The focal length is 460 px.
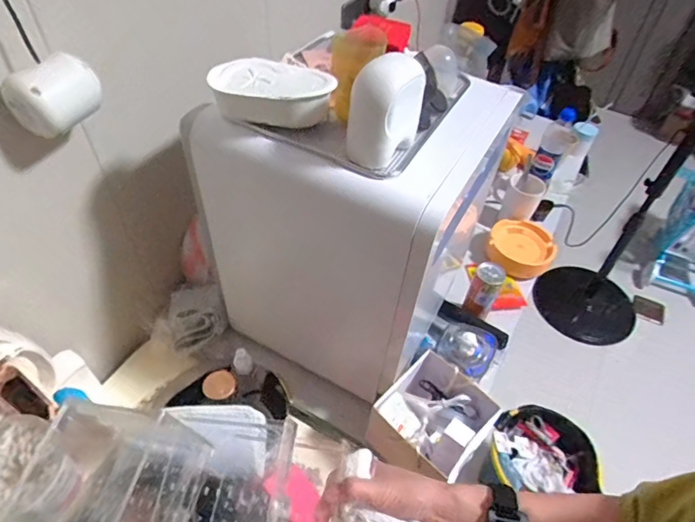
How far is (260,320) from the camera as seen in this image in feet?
2.403

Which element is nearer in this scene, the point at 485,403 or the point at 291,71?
the point at 291,71

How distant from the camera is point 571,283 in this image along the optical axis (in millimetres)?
1794

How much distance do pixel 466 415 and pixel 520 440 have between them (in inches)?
23.73

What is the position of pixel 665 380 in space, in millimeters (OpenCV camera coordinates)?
(1188, 446, 1720)

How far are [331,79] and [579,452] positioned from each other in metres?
1.160

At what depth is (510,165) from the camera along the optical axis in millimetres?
1181

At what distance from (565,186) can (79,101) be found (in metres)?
1.131

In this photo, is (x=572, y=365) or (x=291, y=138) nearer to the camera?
(x=291, y=138)

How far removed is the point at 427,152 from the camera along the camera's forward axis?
0.802 m

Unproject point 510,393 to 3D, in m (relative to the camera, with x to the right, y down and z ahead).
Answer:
(0.629, 0.513, 1.778)

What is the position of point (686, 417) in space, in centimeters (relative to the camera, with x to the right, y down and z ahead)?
(127.1, 58.6, 172.3)

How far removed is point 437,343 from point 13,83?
2.292 ft

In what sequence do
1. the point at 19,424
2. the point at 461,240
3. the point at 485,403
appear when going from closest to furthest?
the point at 19,424, the point at 485,403, the point at 461,240

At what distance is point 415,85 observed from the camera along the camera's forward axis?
1.474ft

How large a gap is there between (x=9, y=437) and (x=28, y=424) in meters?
0.023

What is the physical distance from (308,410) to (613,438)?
1.542 meters

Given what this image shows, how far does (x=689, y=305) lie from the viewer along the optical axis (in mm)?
1783

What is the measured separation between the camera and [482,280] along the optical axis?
79.8cm

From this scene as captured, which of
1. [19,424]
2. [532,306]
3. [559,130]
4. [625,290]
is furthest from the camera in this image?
[625,290]

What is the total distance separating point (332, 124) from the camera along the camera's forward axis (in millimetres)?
518

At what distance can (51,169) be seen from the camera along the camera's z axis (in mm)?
573

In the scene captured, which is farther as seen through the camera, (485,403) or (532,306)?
(532,306)
